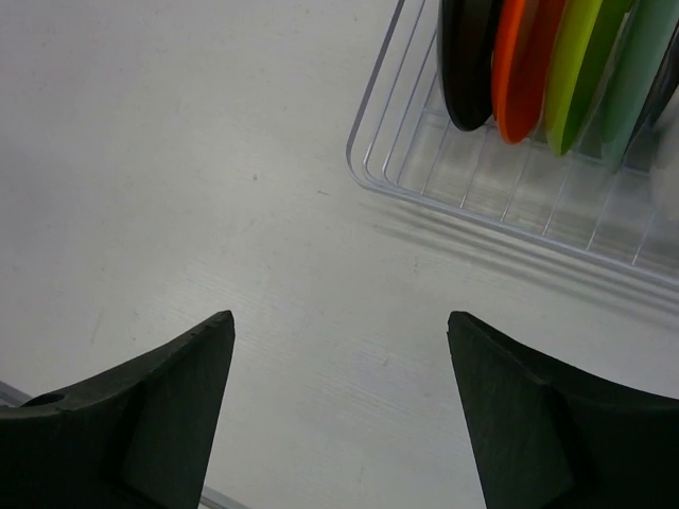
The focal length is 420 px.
Q1. Align with the orange plate @ (528,21): left or right?
A1. Right

Q2. Quick one: lateral offset from the jaws to the dish rack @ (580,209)? Give it in centimetres.
A2. Right by 17.0 cm

Q3. Estimate how far the green plate @ (590,21) sits to the left or right of the gripper tips. Give it in centimetres.
A3. Right by 10.6 cm

Q4. Suppose you drive the end effector forward by 9 cm. Would you still come up short of the dish rack?
A4. Yes

Q5. How far ahead, along the approach direction, is the orange plate @ (528,21) from the gripper fingers? Give it in centimetres.
A5. 13.8 cm

